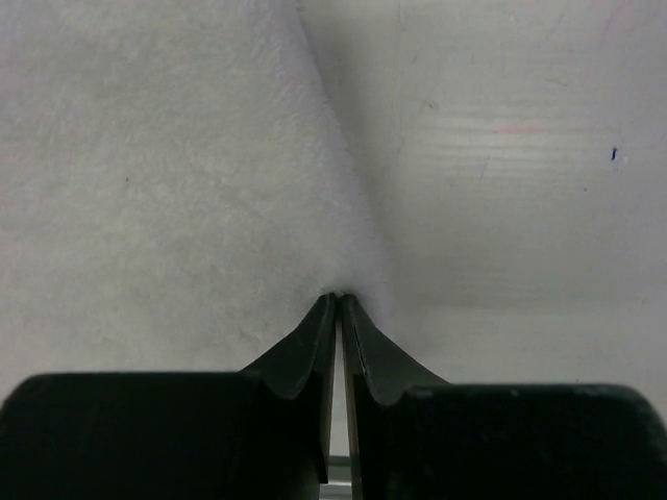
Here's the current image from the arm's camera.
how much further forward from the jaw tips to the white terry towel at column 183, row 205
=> Approx. 0.024m.
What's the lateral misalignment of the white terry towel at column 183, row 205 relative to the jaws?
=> 0.054m left.
